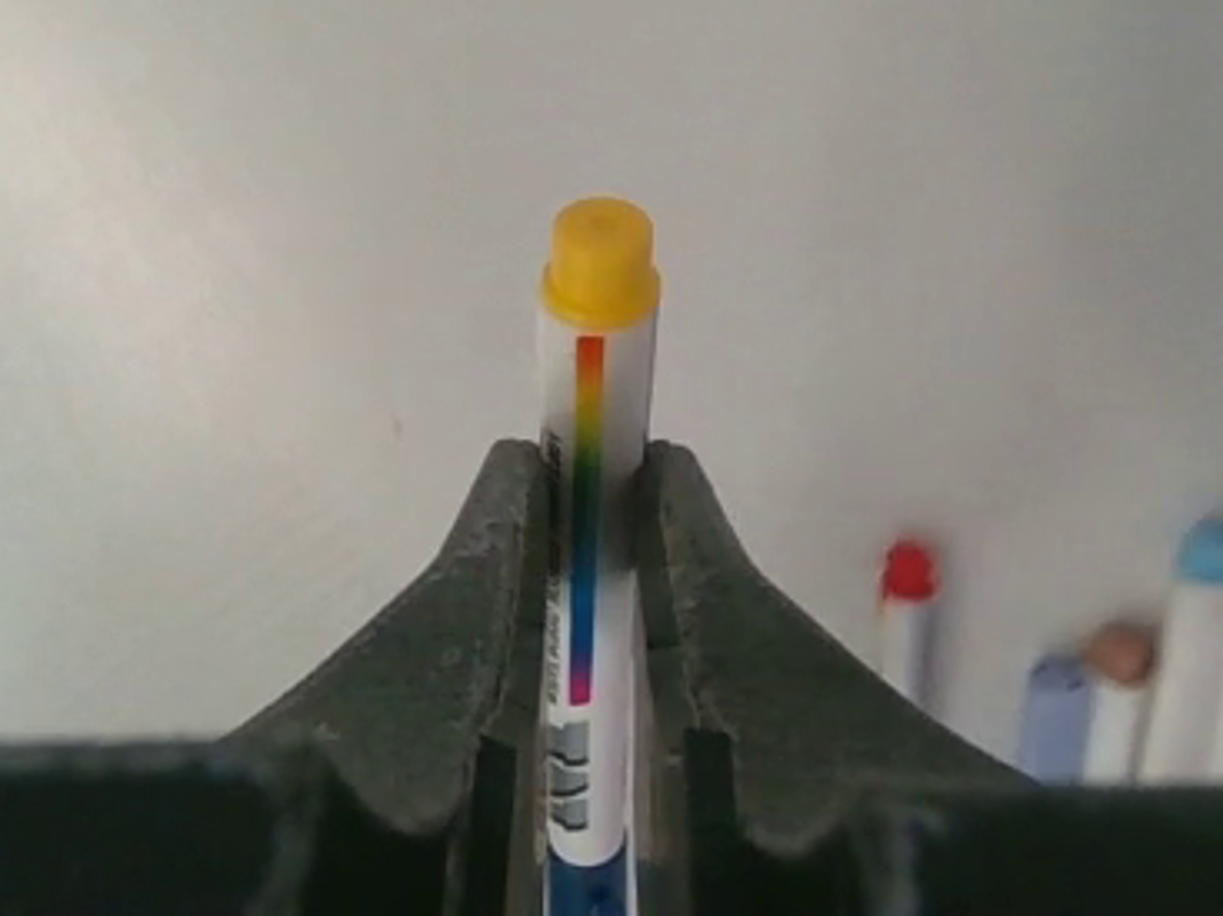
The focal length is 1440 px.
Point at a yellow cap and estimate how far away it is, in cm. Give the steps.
Pixel: (598, 274)
Opposite edges: (601, 198), (601, 328)
Apparent size = 328 - 198 = 130 px
True size ≈ 1.1 cm
Depth = focal length × true size / apparent size = 1440 × 1.1 / 130 = 12.2 cm
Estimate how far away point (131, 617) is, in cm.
27.8
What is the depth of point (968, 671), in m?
0.280
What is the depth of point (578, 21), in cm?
23.8
